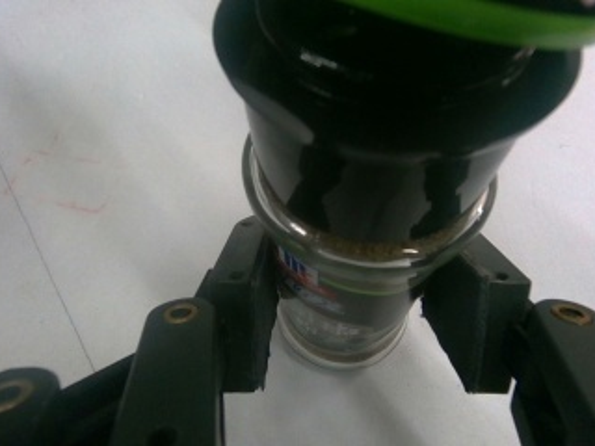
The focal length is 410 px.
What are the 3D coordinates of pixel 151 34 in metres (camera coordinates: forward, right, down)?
(0.215, -0.077, -0.099)

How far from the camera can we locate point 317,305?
0.072m

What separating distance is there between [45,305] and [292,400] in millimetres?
88

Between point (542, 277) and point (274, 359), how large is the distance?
0.096 metres

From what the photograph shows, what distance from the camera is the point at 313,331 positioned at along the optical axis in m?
0.089

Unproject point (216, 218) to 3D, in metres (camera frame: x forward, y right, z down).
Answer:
(0.154, -0.030, -0.002)

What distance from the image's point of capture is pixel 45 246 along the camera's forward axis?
149 millimetres

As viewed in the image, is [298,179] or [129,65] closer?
[298,179]

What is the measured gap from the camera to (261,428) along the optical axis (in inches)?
4.55

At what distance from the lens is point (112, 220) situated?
154 millimetres

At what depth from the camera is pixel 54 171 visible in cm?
16.8

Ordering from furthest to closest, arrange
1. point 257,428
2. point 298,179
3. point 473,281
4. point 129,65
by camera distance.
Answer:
point 129,65, point 257,428, point 473,281, point 298,179

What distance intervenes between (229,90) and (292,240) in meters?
0.156

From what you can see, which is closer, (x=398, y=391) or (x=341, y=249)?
(x=341, y=249)

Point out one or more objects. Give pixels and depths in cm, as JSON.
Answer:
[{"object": "spice grinder", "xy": [385, 119], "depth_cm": 3.5}]

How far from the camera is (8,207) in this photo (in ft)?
0.521

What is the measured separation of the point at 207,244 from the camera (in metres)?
0.148
